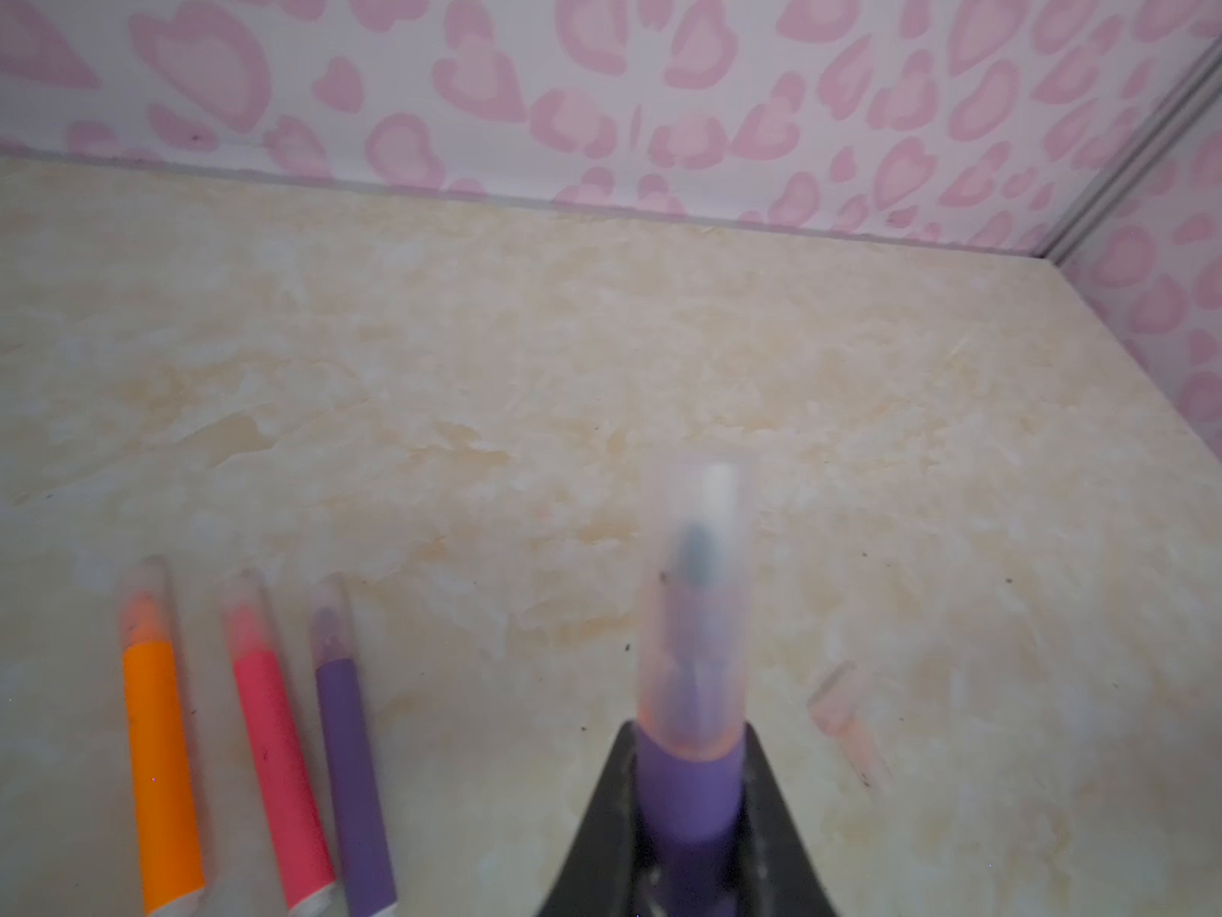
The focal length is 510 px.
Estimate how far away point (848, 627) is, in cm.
31.7
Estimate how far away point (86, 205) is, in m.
0.337
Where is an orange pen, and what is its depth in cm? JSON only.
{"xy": [169, 848], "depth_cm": 18.5}
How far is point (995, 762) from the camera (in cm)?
29.6
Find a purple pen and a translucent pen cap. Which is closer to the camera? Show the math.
Purple pen: pixel (368, 880), depth ≈ 19.4 cm
Translucent pen cap: pixel (332, 644), depth ≈ 24.0 cm
Compare the depths: 19.4 < 24.0
Closer to the camera: purple pen
